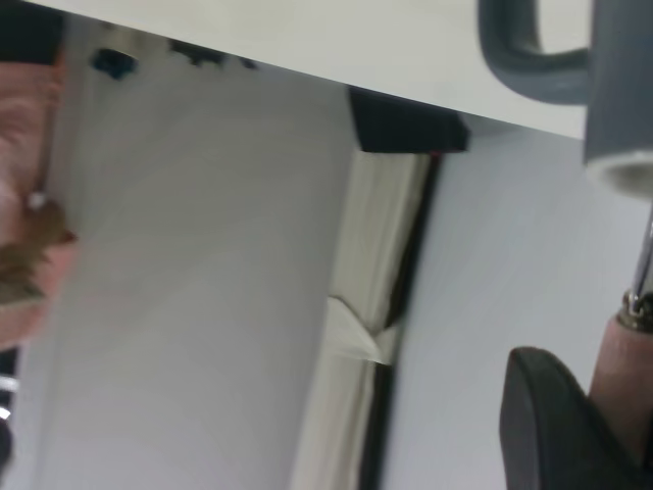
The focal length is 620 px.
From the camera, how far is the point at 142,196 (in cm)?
131.7

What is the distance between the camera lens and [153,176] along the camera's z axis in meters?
1.314

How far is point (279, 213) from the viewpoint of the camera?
1.292m

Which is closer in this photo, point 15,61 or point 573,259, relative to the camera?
point 573,259

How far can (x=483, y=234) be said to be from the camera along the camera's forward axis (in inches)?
36.35

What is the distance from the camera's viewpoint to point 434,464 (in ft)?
3.104

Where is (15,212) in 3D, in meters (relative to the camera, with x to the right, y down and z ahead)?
(-0.615, -0.076, 1.223)

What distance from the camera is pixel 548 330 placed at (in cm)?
72.3

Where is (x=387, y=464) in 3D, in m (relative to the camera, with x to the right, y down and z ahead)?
(0.096, 0.379, 1.117)

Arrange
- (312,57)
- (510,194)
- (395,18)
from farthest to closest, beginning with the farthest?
1. (510,194)
2. (312,57)
3. (395,18)

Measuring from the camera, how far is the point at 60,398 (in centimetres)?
134.3

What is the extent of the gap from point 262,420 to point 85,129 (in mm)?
714

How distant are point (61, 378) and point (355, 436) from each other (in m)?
0.653

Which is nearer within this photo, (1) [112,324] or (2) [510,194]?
(2) [510,194]

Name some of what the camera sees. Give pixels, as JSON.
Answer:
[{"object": "pink handle", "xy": [624, 373]}]

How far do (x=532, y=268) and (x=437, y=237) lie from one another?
0.314 meters

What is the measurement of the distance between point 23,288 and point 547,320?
0.980 metres

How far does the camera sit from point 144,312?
1.321m
